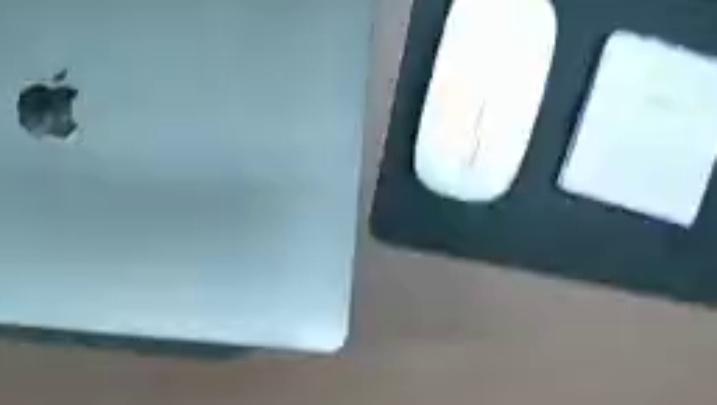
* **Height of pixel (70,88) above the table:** 6 cm
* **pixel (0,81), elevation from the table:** 6 cm
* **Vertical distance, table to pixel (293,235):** 8 cm
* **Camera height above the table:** 59 cm
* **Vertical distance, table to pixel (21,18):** 5 cm
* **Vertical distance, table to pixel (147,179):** 7 cm
